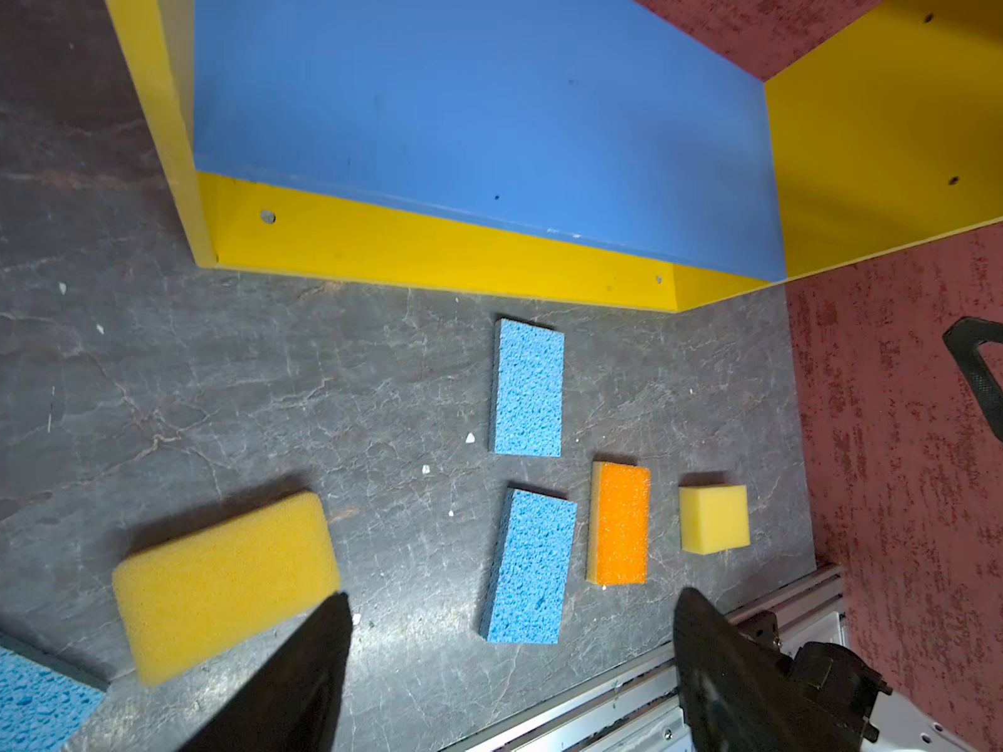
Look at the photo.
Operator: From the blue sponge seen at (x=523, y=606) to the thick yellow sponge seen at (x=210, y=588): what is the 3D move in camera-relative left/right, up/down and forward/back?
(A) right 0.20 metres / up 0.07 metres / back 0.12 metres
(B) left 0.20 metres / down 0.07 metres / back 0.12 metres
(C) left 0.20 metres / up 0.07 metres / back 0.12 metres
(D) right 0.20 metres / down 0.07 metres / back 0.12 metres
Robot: C
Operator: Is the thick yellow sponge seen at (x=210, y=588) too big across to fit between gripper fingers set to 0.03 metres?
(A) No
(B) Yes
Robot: B
